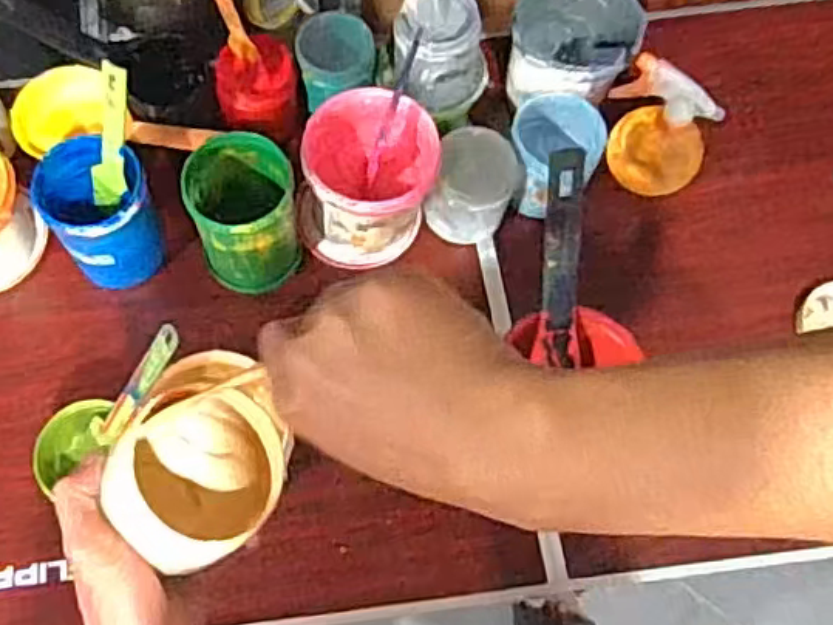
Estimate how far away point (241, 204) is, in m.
0.768
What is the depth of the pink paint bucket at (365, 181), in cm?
85.4
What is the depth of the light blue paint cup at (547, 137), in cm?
87.9
